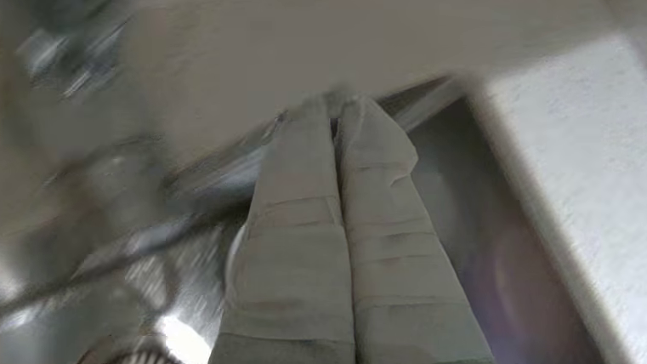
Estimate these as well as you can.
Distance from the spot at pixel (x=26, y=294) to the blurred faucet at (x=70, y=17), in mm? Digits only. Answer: 312
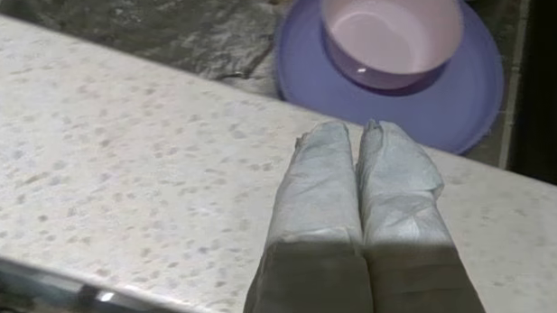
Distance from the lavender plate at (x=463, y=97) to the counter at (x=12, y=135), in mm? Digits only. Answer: 377
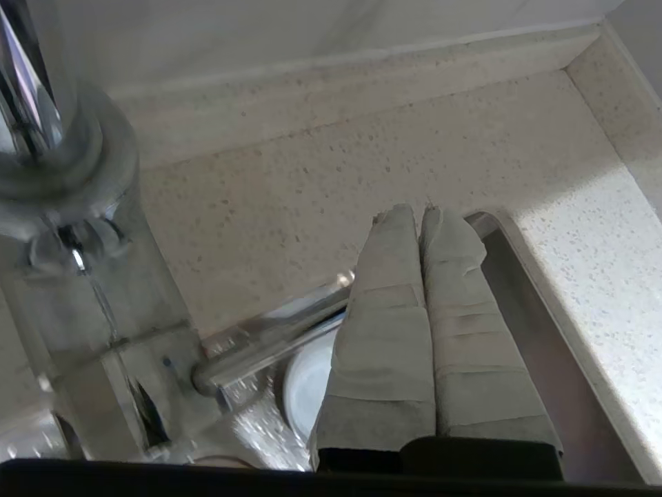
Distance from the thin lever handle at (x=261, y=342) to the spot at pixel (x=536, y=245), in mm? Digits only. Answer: 228
